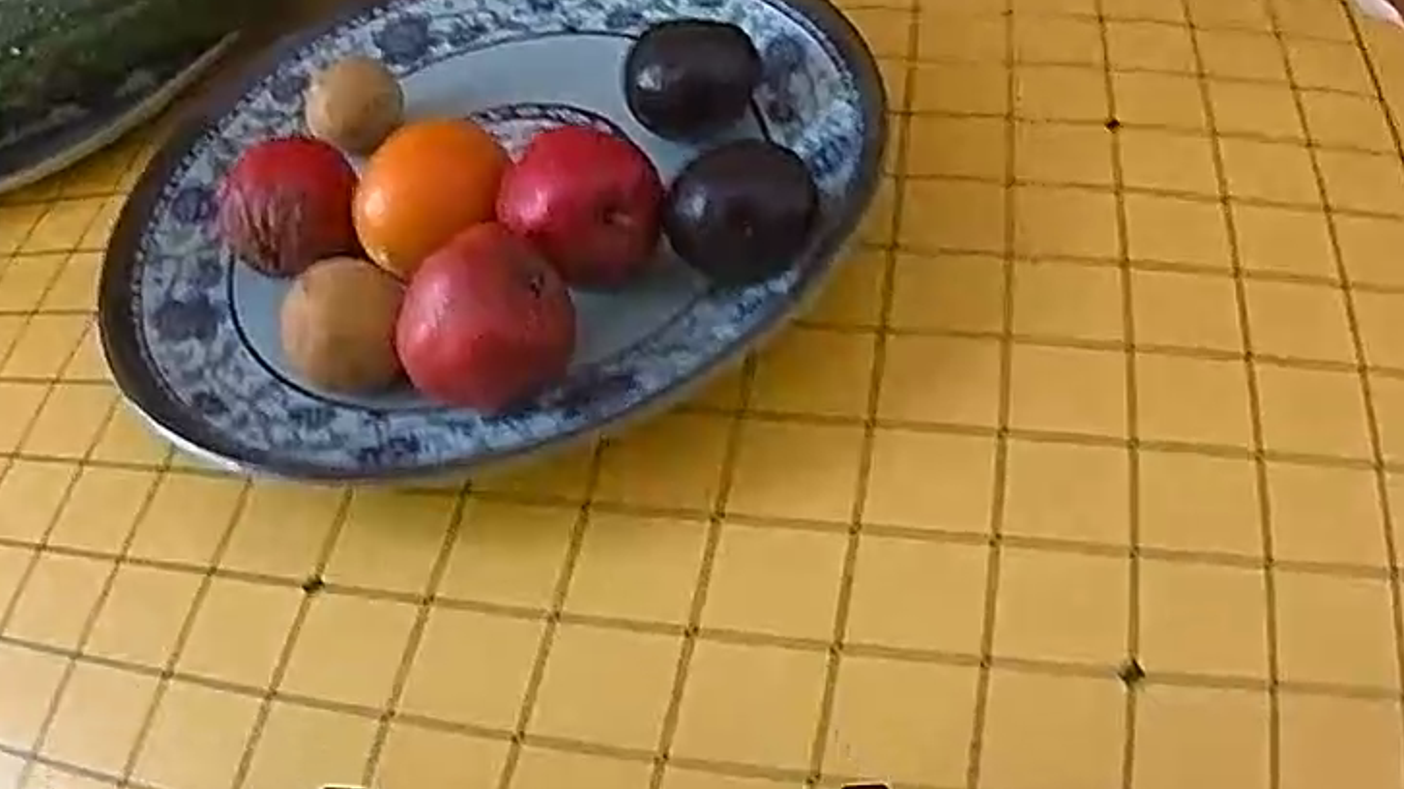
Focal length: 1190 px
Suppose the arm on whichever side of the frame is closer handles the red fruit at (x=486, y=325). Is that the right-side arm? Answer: No
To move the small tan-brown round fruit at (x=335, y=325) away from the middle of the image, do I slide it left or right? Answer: Left
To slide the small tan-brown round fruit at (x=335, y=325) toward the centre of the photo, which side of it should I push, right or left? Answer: Left
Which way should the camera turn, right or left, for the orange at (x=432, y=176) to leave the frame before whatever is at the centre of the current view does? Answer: Right
